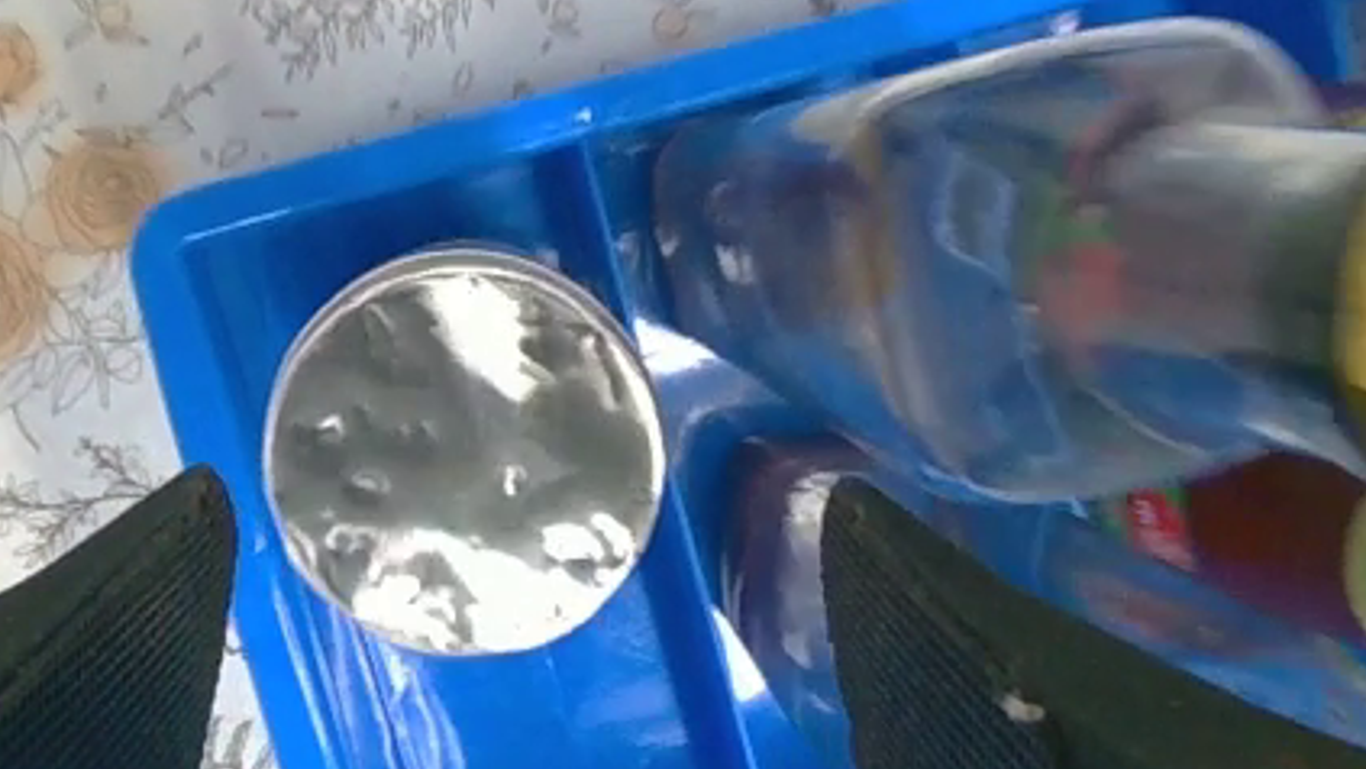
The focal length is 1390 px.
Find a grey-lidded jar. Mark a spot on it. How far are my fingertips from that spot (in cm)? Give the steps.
Where the fingertips would meet: at (532, 497), depth: about 14.9 cm
Grey-lidded jar: at (463, 450), depth: about 19.4 cm
Ahead = object depth - fingertip depth = 19.4 - 14.9 = 4.5 cm
Right of the fingertips: about -1.0 cm
Down from the fingertips: about -0.1 cm
Total distance = sqrt(ahead^2 + right^2 + down^2) = sqrt(4.5^2 + (-1.0)^2 + (-0.1)^2) = 4.6 cm
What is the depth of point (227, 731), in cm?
35.4
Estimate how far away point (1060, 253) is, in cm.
14.0
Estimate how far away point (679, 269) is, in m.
0.30
